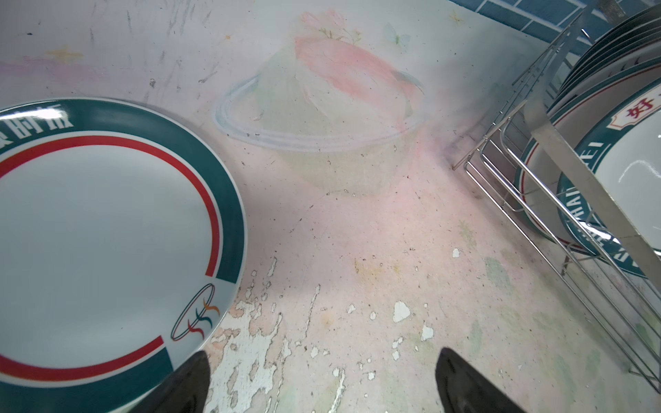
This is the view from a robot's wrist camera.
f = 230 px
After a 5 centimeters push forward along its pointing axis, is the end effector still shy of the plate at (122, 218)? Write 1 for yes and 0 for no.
1
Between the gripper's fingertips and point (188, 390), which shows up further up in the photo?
The gripper's fingertips.
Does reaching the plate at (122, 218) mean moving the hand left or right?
Left.
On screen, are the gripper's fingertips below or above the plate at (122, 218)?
Below.
